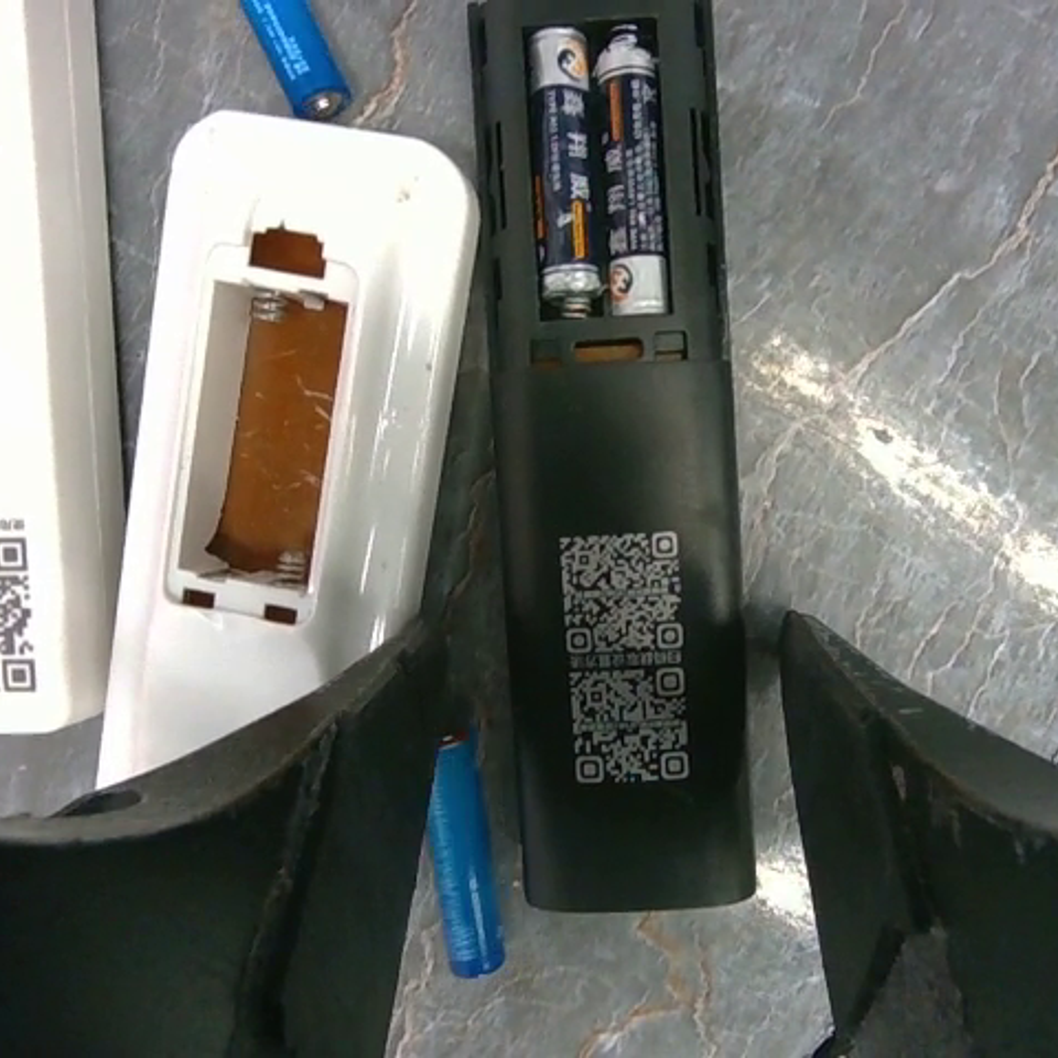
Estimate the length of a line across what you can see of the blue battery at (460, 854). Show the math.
Real size ≈ 4.2 cm
Endpoints: (446, 740), (476, 976)
Size in pixels = sqrt((476 - 446)^2 + (976 - 740)^2) = 238 px
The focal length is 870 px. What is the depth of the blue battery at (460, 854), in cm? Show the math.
Depth = focal length * real size / size in pixels = 870 * 4.2 / 238 = 15.4 cm
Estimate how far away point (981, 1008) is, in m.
0.070
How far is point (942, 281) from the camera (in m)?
0.147
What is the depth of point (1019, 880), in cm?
6.2
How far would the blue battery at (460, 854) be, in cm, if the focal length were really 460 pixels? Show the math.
Depth = focal length * real size / size in pixels = 460 * 4.2 / 238 = 8.1 cm
